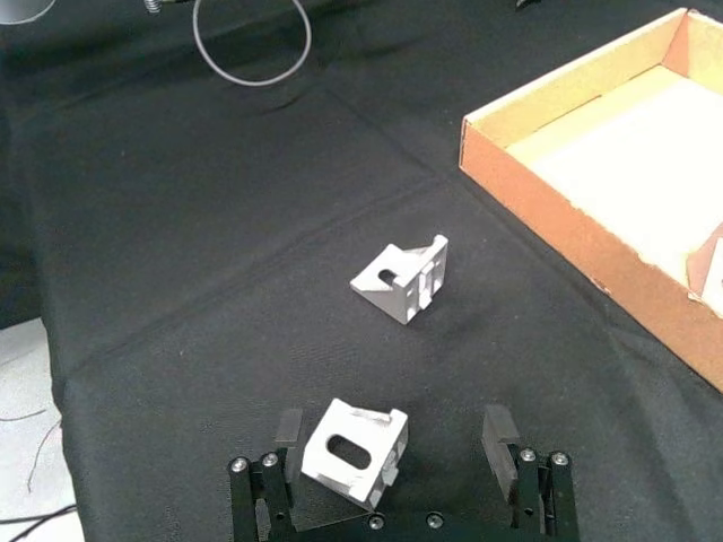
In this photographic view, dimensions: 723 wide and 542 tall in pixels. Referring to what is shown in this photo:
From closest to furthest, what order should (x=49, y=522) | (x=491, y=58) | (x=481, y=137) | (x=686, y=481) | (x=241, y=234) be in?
1. (x=686, y=481)
2. (x=481, y=137)
3. (x=241, y=234)
4. (x=491, y=58)
5. (x=49, y=522)

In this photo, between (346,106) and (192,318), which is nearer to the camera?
(192,318)

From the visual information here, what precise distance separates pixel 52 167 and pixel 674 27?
0.474m

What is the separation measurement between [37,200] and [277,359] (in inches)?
9.11

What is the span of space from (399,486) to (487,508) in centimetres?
3.8

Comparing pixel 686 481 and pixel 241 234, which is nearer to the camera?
pixel 686 481

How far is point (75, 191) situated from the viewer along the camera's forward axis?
0.321 meters

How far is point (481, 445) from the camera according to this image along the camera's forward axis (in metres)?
0.199

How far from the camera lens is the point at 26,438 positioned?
1.025 m

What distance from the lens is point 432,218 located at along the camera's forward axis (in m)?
0.277

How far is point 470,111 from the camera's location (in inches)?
13.13

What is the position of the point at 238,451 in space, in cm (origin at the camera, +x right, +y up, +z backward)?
(-5.7, -8.4, -20.7)

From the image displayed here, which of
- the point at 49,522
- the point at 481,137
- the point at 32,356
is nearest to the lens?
the point at 481,137

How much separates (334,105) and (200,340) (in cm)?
21.1

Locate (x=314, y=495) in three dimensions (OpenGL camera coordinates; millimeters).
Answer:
(-20, -98, -193)

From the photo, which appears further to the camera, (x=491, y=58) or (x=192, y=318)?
(x=491, y=58)

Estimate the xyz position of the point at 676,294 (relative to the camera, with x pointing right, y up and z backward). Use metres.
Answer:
(0.141, -0.010, -0.197)

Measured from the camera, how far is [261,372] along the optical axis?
0.751 feet

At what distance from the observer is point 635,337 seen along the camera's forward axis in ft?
0.728

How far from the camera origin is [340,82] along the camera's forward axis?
0.366 metres

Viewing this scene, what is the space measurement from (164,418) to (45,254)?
15.5cm

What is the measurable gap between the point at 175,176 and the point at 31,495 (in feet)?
3.334

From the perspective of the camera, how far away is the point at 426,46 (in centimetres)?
38.8
